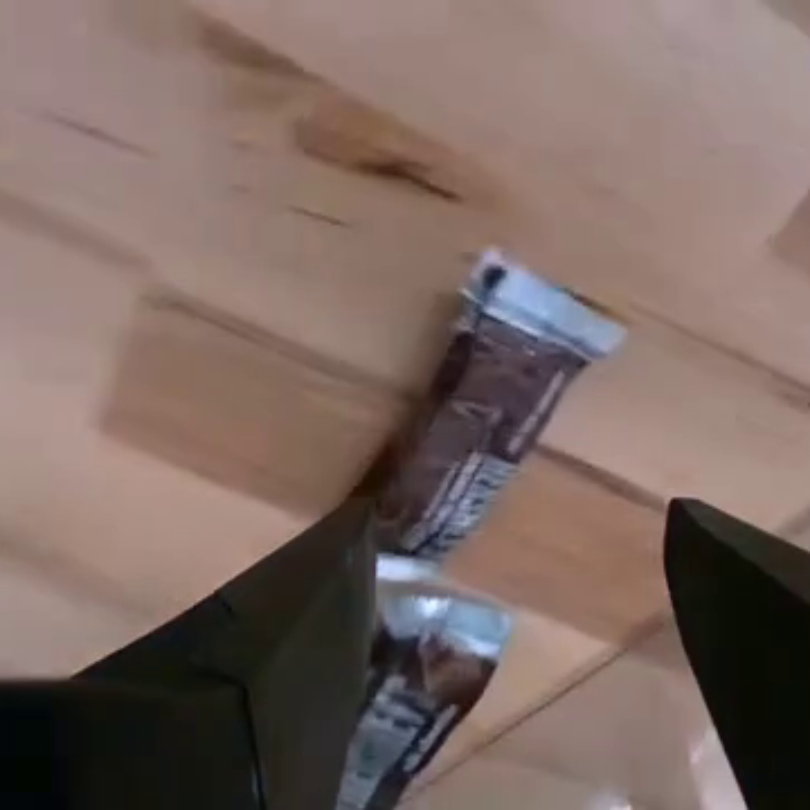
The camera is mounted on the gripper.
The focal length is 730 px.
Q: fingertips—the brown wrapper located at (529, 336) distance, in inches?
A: 1.9
